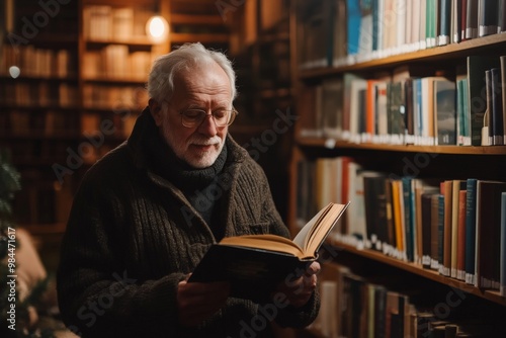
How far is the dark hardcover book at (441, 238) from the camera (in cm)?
221.5
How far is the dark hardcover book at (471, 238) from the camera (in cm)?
203.5
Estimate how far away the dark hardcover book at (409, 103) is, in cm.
243.6
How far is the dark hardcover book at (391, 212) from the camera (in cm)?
257.6
